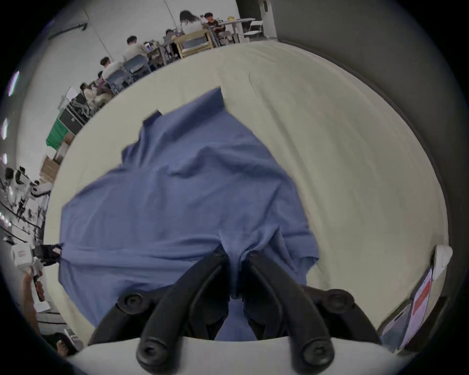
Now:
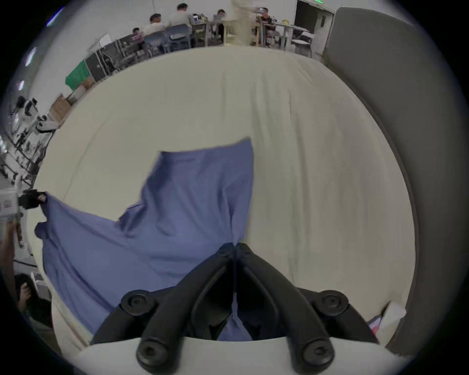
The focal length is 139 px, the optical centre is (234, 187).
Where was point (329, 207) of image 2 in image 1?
[332, 163]
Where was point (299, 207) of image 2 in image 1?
[296, 175]
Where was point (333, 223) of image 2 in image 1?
[344, 181]
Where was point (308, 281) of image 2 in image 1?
[340, 261]
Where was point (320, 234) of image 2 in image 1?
[334, 198]
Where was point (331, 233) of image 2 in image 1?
[346, 193]
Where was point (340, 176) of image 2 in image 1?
[331, 128]
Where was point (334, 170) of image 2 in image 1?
[321, 123]
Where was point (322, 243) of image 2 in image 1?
[339, 208]
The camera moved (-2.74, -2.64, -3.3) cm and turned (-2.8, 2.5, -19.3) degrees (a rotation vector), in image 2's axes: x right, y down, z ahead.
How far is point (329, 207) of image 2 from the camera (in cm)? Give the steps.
Same point in image 1: (332, 163)
Lens distortion: too large to triangulate
Estimated depth ≈ 18.3 cm
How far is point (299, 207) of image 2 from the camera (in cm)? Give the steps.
Same point in image 1: (296, 175)
Lens distortion: too large to triangulate
Estimated depth ≈ 18.4 cm
